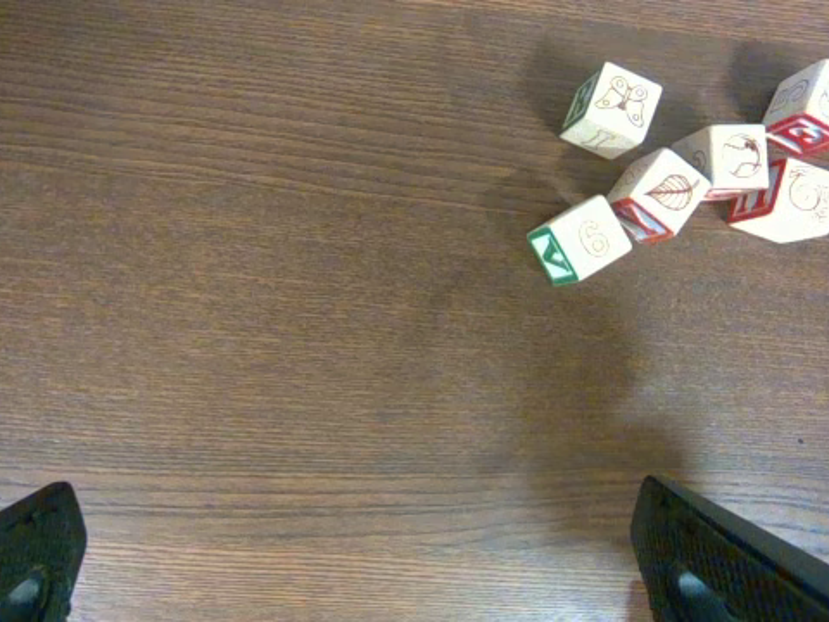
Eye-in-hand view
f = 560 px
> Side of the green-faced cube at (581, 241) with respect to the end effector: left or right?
I'd say right.
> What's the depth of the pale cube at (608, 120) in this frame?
10.2 inches, roughly.
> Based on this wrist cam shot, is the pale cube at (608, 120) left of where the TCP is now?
Nope
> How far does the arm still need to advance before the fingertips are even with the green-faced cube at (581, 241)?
Approximately 6.9 inches.
